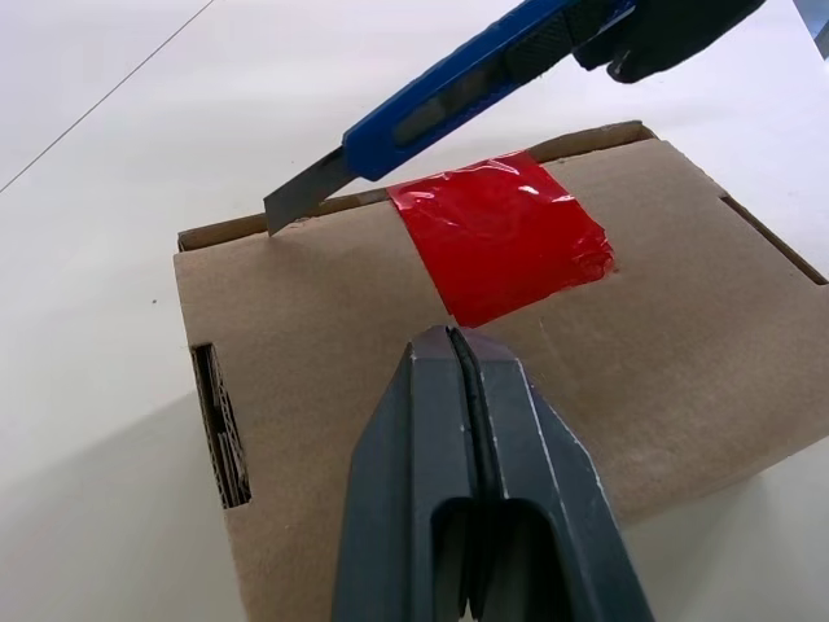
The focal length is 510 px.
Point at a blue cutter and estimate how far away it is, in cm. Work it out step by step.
Location: (539, 31)
Opposite edges: (424, 74), (459, 125)
Apparent span = sqrt((459 - 424)^2 + (125 - 74)^2) = 62 px
Actual span: about 1.4 cm
Distance from the camera = focal length * actual span / apparent span = 510 * 1.4 / 62 = 11.5 cm
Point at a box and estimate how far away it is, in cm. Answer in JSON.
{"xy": [683, 363], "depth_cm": 11.1}
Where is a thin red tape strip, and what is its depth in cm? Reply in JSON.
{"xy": [501, 236], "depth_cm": 12.6}
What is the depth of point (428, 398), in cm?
6.7
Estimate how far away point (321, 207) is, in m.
0.14
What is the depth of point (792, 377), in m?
0.11
